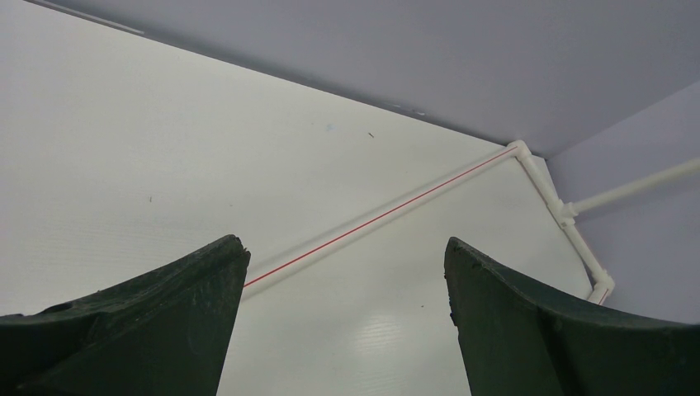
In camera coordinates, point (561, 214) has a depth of 852 mm.
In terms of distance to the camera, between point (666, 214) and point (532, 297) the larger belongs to point (666, 214).
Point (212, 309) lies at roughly 115 mm from the camera.
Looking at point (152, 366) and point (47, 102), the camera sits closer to point (152, 366).
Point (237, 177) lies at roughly 479 mm from the camera.
